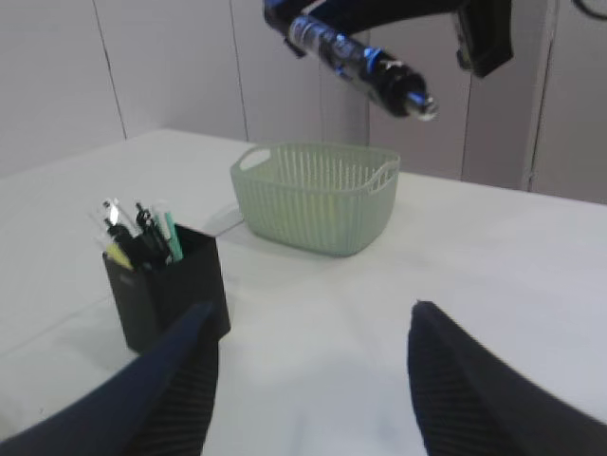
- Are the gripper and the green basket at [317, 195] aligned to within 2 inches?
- No
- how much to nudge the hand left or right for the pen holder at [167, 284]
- Left by 4.6 inches
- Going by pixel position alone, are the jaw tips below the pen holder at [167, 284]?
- Yes
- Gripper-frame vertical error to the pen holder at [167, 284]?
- Down by 4.7 inches
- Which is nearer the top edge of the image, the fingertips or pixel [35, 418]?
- The fingertips
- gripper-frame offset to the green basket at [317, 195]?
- Right by 0.4 inches / down by 3.8 inches / forward by 15.9 inches
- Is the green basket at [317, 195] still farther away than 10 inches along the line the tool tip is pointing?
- Yes
